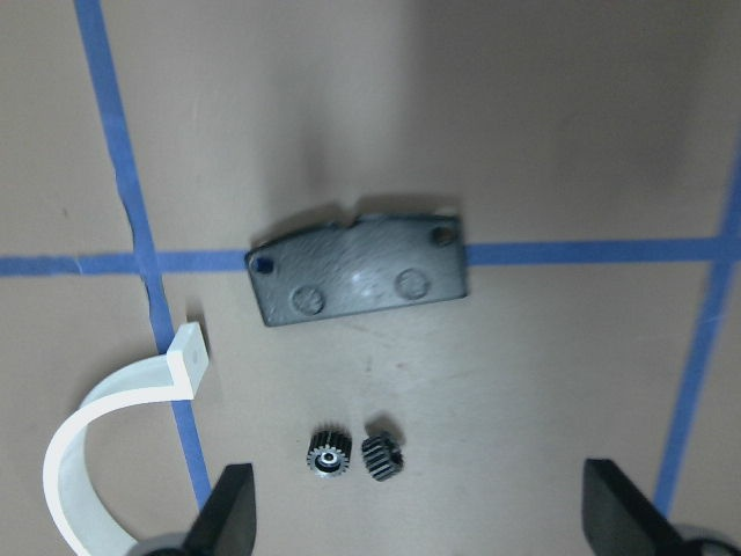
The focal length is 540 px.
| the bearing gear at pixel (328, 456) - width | 20 mm |
